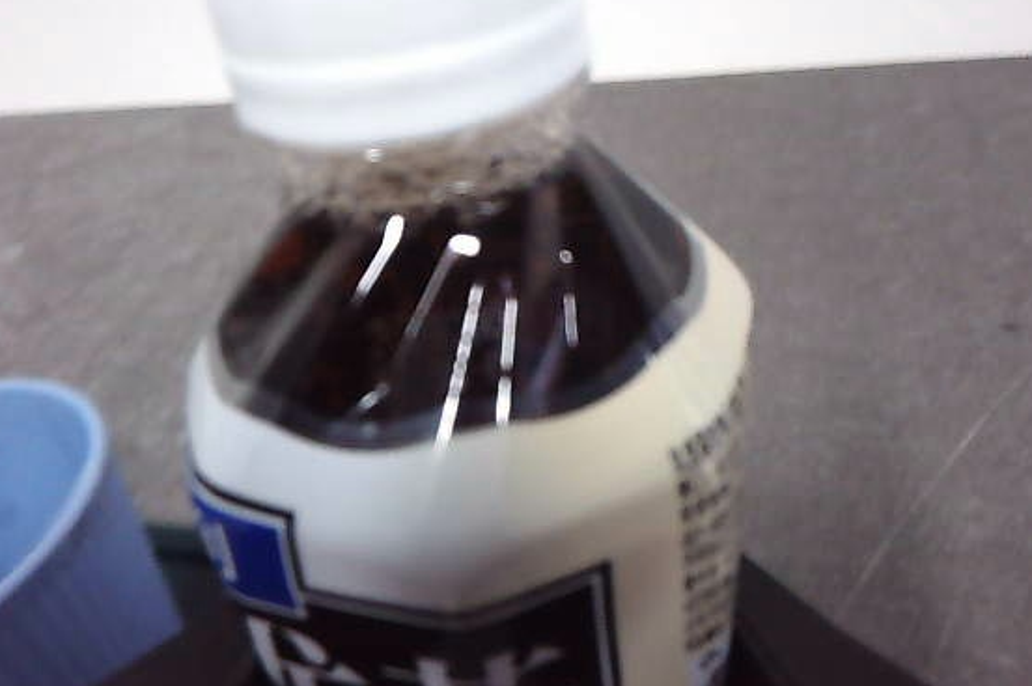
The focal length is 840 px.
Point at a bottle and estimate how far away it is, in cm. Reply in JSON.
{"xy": [463, 383], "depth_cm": 7.1}
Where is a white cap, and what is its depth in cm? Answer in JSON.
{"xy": [385, 13], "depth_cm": 6.9}
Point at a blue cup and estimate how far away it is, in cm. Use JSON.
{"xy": [28, 582], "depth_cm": 14.4}
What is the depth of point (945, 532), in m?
0.254
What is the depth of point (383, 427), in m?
0.070
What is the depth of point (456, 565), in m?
0.069
